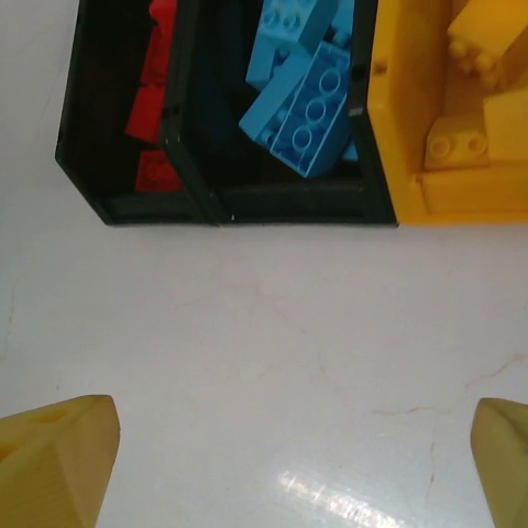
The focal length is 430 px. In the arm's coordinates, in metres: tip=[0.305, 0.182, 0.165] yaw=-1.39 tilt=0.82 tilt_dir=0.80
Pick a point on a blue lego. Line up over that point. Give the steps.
Blue lego: at (309, 143)
Where the gripper would land: (450, 372)
Gap right in the picture ~ -0.057 m
Gap up in the picture ~ 0.120 m
Picture right, in the arm's axes = (cos(yaw), sin(yaw)) = (cos(-1.39), sin(-1.39)) = (0.180, -0.984)
Picture up, in the arm's axes = (-sin(yaw), cos(yaw)) = (0.984, 0.180)
Move = gap right * picture right + gap up * picture up = -0.057 * (0.180, -0.984) + 0.120 * (0.984, 0.180) = (0.108, 0.078) m
New position = tip + move = (0.305, 0.182) + (0.108, 0.078) = (0.413, 0.260) m
Distance to move = sqrt(0.108**2 + 0.078**2) = 0.133 m
Lined up to begin with (within 0.02 m)? 0.133 >= 0.02, so no
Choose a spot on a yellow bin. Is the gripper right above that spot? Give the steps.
Yellow bin: at (417, 87)
Where the gripper would land: (450, 372)
Gap right in the picture ~ 0.004 m
Gap up in the picture ~ 0.130 m
Picture right, in the arm's axes = (cos(yaw), sin(yaw)) = (cos(-1.39), sin(-1.39)) = (0.180, -0.984)
Picture up, in the arm's axes = (-sin(yaw), cos(yaw)) = (0.984, 0.180)
Move = gap right * picture right + gap up * picture up = 0.004 * (0.180, -0.984) + 0.130 * (0.984, 0.180) = (0.129, 0.019) m
New position = tip + move = (0.305, 0.182) + (0.129, 0.019) = (0.434, 0.201) m
Distance to move = sqrt(0.129**2 + 0.019**2) = 0.130 m
Lined up (within 0.02 m)? 0.130 >= 0.02, so no
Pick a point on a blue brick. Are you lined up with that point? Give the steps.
Blue brick: at (295, 24)
Where the gripper would land: (450, 372)
Gap right in the picture ~ -0.060 m
Gap up in the picture ~ 0.188 m
Picture right, in the arm's axes = (cos(yaw), sin(yaw)) = (cos(-1.39), sin(-1.39)) = (0.180, -0.984)
Picture up, in the arm's axes = (-sin(yaw), cos(yaw)) = (0.984, 0.180)
Move = gap right * picture right + gap up * picture up = -0.060 * (0.180, -0.984) + 0.188 * (0.984, 0.180) = (0.174, 0.093) m
New position = tip + move = (0.305, 0.182) + (0.174, 0.093) = (0.479, 0.275) m
Distance to move = sqrt(0.174**2 + 0.093**2) = 0.197 m
Lined up (within 0.02 m)? 0.197 >= 0.02, so no
